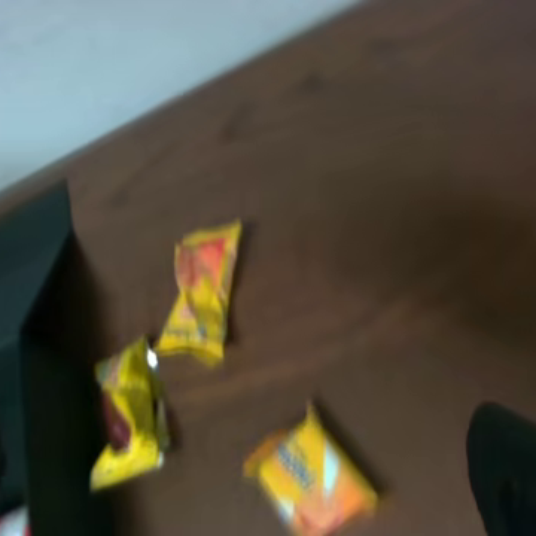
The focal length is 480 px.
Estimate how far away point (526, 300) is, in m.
0.302
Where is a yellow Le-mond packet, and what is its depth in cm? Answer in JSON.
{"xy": [206, 252], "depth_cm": 38.0}
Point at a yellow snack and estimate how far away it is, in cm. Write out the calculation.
Location: (322, 493)
Edge pixels: (277, 506), (345, 455)
Size in pixels = sqrt((345 - 277)**2 + (506 - 455)**2) = 85 px
Actual size ~ 5.0 cm
Distance = focal length * actual size / size in pixels = 480 * 5.0 / 85 = 28.2 cm
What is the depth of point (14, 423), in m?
0.415
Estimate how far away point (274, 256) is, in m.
0.390
